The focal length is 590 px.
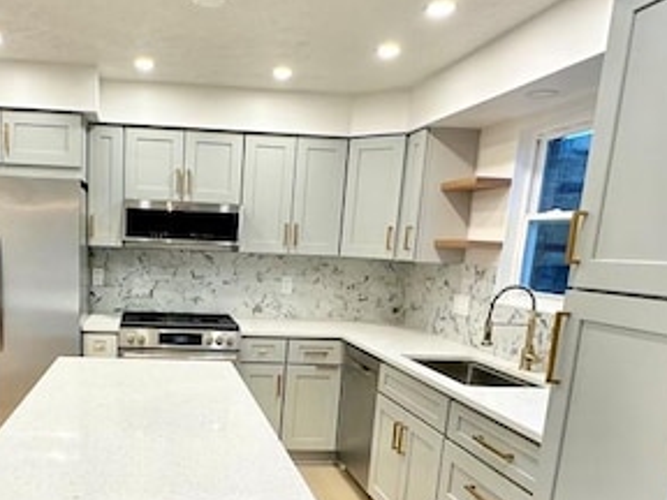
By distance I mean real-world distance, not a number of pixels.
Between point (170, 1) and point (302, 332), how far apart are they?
6.78ft

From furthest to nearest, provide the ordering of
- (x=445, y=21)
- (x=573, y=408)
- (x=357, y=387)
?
(x=357, y=387), (x=445, y=21), (x=573, y=408)

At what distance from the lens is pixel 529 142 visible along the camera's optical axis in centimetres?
364

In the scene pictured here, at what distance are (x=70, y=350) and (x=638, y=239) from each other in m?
2.89

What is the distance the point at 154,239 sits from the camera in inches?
148

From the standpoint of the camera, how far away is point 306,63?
138 inches

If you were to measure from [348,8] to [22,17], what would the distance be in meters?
1.45

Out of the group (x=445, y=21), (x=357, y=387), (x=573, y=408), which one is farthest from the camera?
(x=357, y=387)

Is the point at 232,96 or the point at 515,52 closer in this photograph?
the point at 515,52

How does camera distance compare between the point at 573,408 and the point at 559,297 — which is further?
the point at 559,297

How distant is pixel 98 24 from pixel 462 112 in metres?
1.88

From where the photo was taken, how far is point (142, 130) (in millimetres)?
3817

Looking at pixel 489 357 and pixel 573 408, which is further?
pixel 489 357

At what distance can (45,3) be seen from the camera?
255cm

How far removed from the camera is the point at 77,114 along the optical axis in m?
3.47

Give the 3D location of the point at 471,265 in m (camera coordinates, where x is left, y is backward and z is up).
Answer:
(-0.78, -3.92, -0.14)

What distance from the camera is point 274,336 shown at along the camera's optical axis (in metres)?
3.74

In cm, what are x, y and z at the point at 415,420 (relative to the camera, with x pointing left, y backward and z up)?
(-36, -281, -81)

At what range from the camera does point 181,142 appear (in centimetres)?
389

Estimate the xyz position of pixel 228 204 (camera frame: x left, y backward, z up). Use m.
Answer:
(0.72, -3.94, 0.28)

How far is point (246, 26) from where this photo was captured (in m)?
2.92

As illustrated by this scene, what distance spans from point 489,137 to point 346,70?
94 centimetres

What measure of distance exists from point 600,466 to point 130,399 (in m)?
1.31
